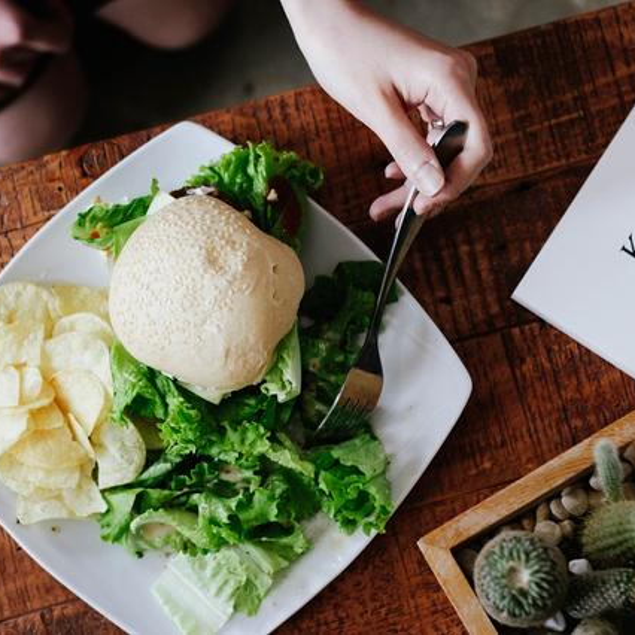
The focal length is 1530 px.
estimated 3D distance, the burger @ (x=206, y=297) to the potato chip @ (x=33, y=476) (centimetres): 14.8
estimated 3D distance, the silver fork @ (x=368, y=354) to the pile of potato chips @ (x=52, y=401) (centimetres): 17.9
estimated 3D distance, the surface at (x=574, y=354) to the surface at (x=207, y=413) (centimetres): 21.7
estimated 3D distance, the surface at (x=61, y=462) to the surface at (x=227, y=343) (centimetres): 12.3
distance from camera to the pile of potato chips @ (x=52, y=401) (centimetres): 85.7
the potato chip @ (x=33, y=476) depth (from camera) (centimetres): 85.1
camera depth of the burger @ (x=206, y=297) (centimetres): 80.2
estimated depth of the silver fork @ (x=368, y=354) (centimetres): 85.0
